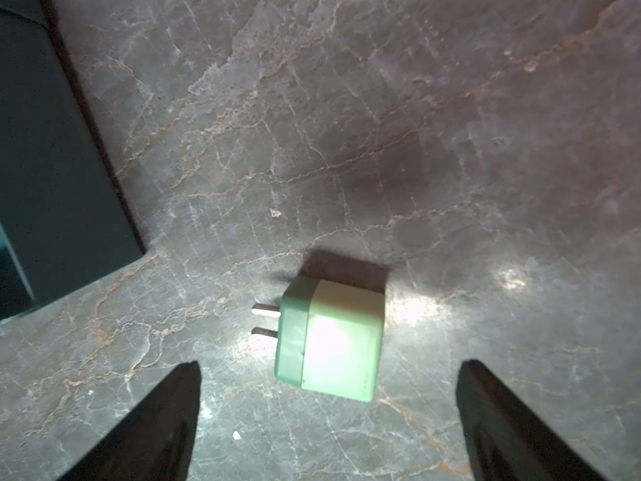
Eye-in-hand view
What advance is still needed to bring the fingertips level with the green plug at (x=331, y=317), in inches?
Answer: 1.5 in.
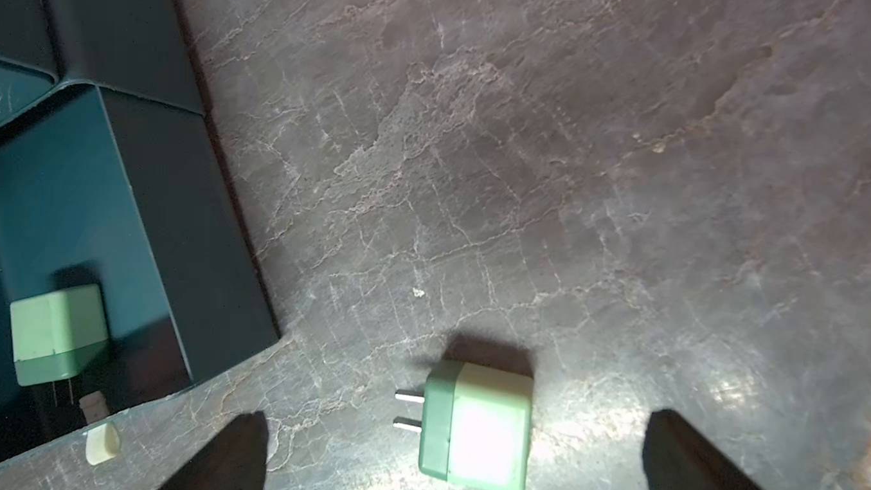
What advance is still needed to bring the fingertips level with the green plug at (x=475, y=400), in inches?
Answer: 2.5 in.
